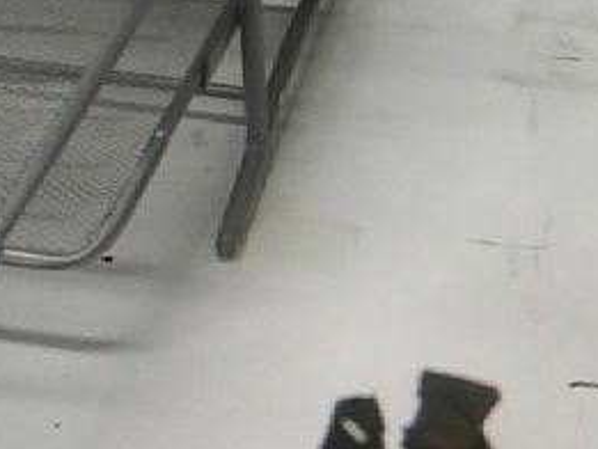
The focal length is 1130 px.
Compare the spot at (x=372, y=276) with the rack seen at (x=5, y=60): which one is closer to the camera? Answer in a sentence. Measured from the camera, the closer of the spot at (x=372, y=276) and the rack seen at (x=5, y=60) is the spot at (x=372, y=276).
Compare the spot at (x=172, y=324) with the spot at (x=560, y=44): which one is closer to the camera? Answer in a sentence. Measured from the camera, the closer of the spot at (x=172, y=324) and the spot at (x=560, y=44) is the spot at (x=172, y=324).
Is the spot at (x=370, y=163) less than 100 centimetres from the camera? Write 1 for yes and 0 for no. 1
